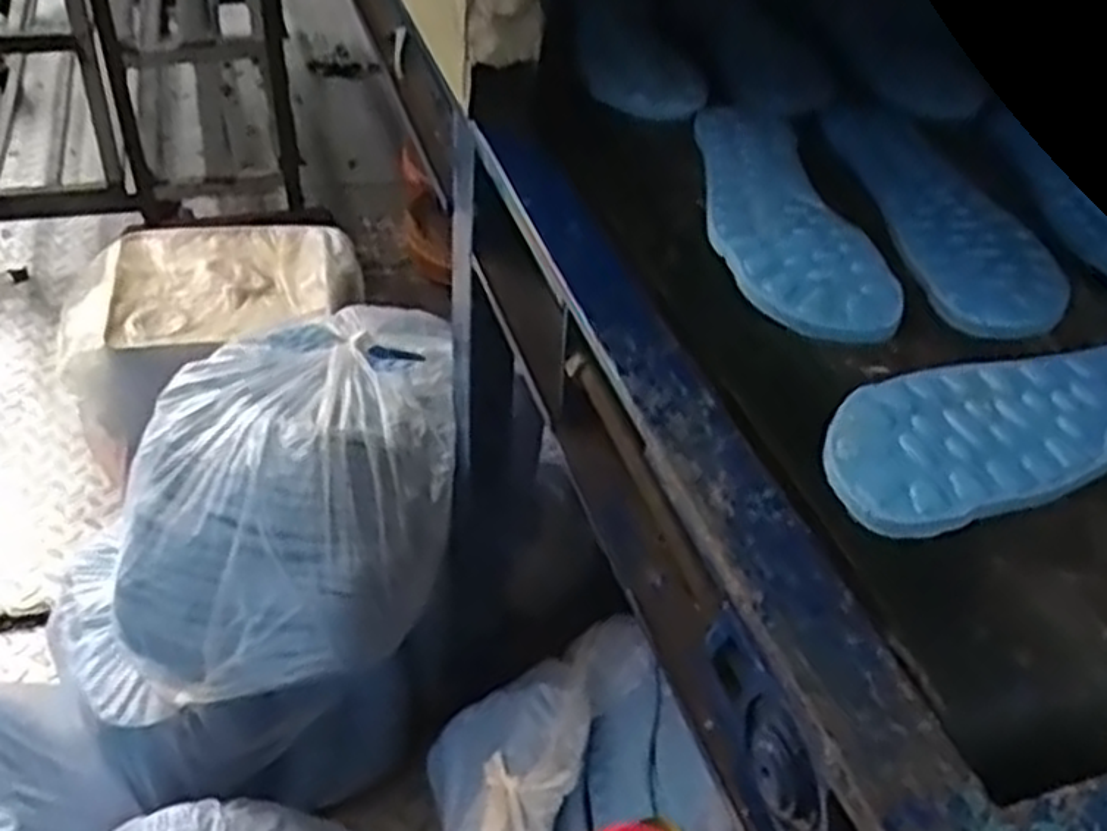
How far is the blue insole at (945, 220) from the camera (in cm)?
63.4
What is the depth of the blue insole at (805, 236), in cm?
60.7
